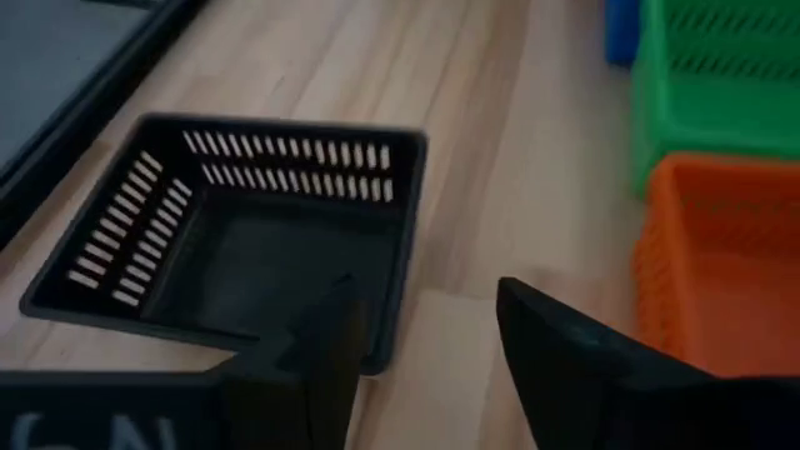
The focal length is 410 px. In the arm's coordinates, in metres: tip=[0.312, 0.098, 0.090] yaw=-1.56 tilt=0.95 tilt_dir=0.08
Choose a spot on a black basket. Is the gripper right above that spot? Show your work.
Black basket: at (238, 238)
Going straight down, the gripper lands at: (446, 386)
Error right in the picture ≈ -0.120 m
Error up in the picture ≈ 0.087 m
Picture right, in the arm's axes = (cos(yaw), sin(yaw)) = (cos(-1.56), sin(-1.56)) = (0.011, -1.000)
Picture up, in the arm's axes = (-sin(yaw), cos(yaw)) = (1.000, 0.011)
Move = error right × picture right + error up × picture up = -0.120 × (0.011, -1.000) + 0.087 × (1.000, 0.011) = (0.086, 0.121) m
Target = tip + move = (0.312, 0.098) + (0.086, 0.121) = (0.398, 0.219) m
Distance to move = √(0.086² + 0.121²) = 0.148 m
Lined up (within 0.02 m)? 0.148 ≥ 0.02, so no
